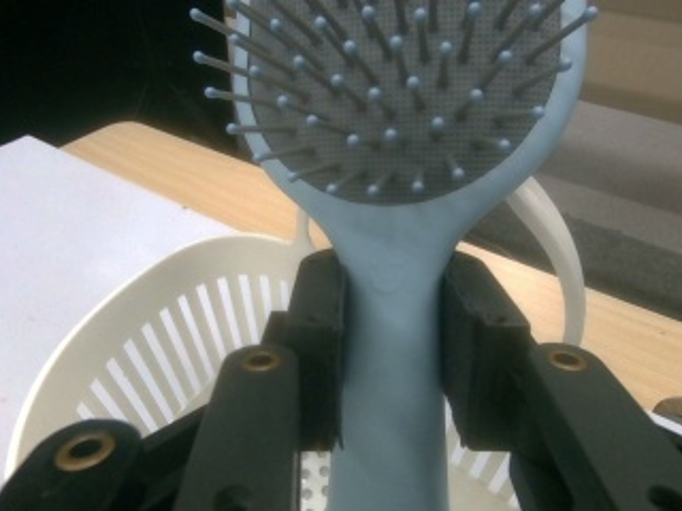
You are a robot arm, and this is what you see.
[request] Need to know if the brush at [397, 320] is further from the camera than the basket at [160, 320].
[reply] no
